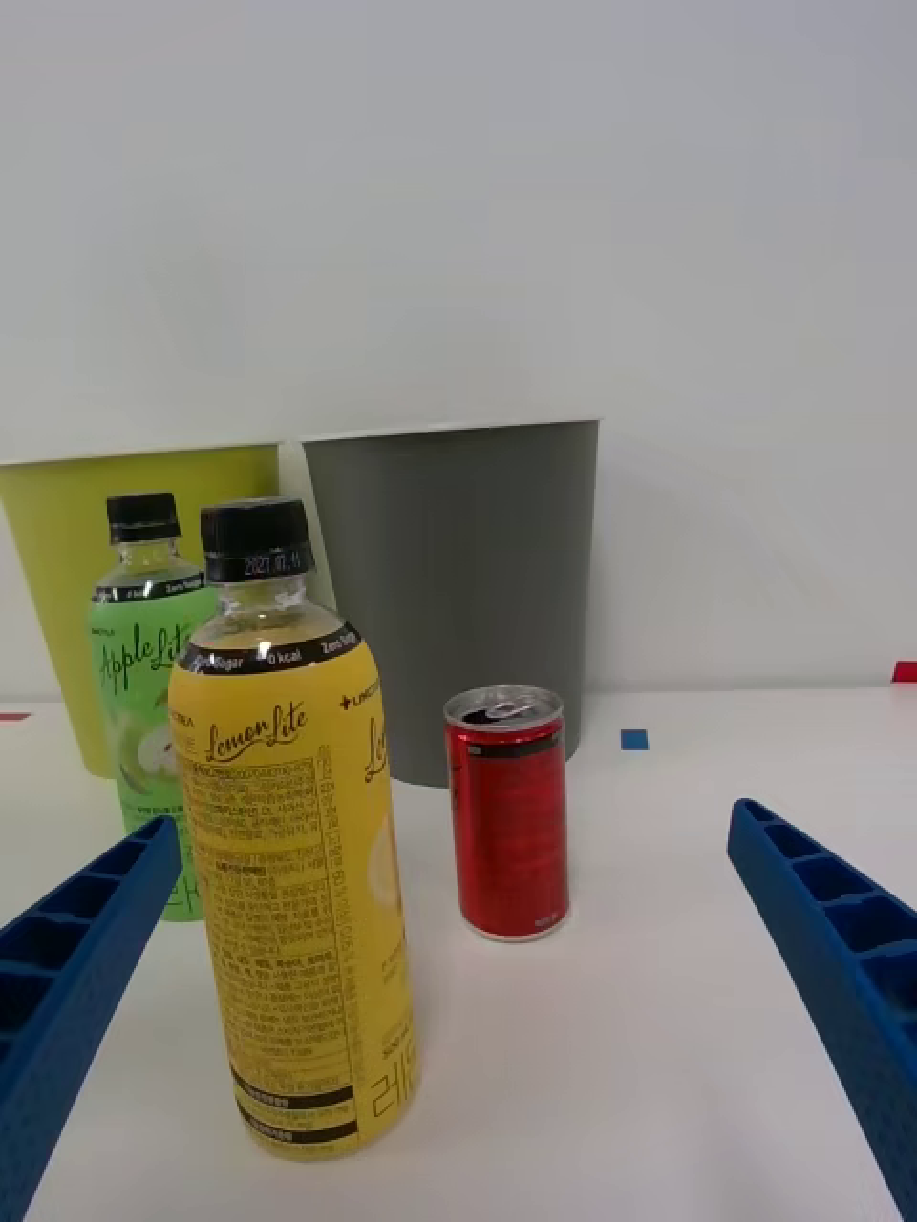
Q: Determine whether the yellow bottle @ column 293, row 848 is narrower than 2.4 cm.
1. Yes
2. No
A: 2. No
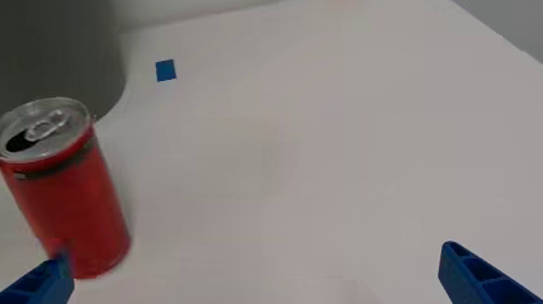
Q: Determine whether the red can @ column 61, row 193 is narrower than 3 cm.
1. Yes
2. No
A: 2. No
